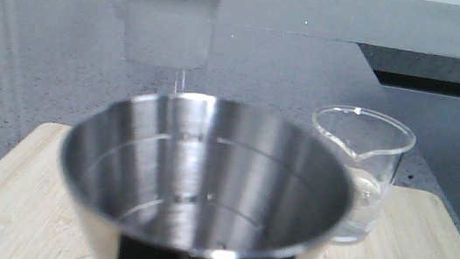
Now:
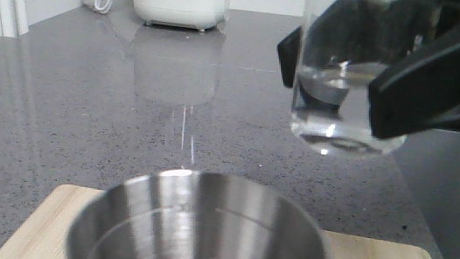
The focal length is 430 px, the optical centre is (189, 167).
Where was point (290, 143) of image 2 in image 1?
[290, 96]
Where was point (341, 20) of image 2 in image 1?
moved
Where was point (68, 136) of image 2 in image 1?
[54, 81]
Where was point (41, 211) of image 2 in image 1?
[22, 147]
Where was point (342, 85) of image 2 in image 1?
moved
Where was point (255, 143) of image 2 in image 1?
[253, 95]
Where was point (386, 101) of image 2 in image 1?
moved
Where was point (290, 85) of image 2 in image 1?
moved
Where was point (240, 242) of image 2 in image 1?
moved
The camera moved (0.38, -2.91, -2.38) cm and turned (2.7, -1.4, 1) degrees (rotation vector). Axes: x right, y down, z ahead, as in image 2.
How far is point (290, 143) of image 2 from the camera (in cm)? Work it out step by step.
In image 1: (290, 96)
Lens distortion: small
Corrected for the turn = (290, 96) rotated by (-2.7, 1.4, -1) degrees = (299, 114)
Shift in y = 114 - 143 = -29 px
Pixels from centre = 114 - 167 = -53 px
Depth = (focal length * move down - pixels from centre * move ahead) / shift = (430 * (-2.91) - (-53) * (-2.38)) / (-29) = (-1251.3 - 126.14) / (-29) = -1377.44 / (-29) = 47.5 cm
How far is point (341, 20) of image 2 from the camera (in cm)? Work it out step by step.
In image 1: it moved, so can't triangulate
Depth by eye: about 13.5 cm
